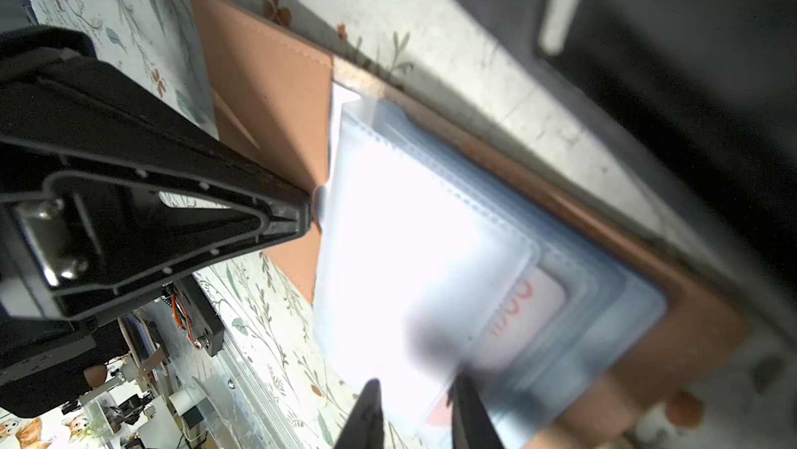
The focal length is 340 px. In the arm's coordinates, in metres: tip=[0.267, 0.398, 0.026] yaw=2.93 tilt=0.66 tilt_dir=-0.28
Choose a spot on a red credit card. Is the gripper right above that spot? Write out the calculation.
Red credit card: pixel (524, 319)
Spot straight below the gripper: (438, 384)
Offset right in the picture ~ 0.021 m
Offset up in the picture ~ 0.032 m
Picture right, in the arm's axes = (cos(yaw), sin(yaw)) = (cos(2.93), sin(2.93)) = (-0.978, 0.210)
Picture up, in the arm's axes = (-sin(yaw), cos(yaw)) = (-0.210, -0.978)
Move = offset right * picture right + offset up * picture up = 0.021 * (-0.978, 0.210) + 0.032 * (-0.210, -0.978) = (-0.027, -0.027) m
Goal = tip + move = (0.267, 0.398) + (-0.027, -0.027) = (0.240, 0.371) m
Length of the move = sqrt((-0.027)**2 + (-0.027)**2) = 0.038 m
Lined up (within 0.02 m)? 0.038 >= 0.02, so no
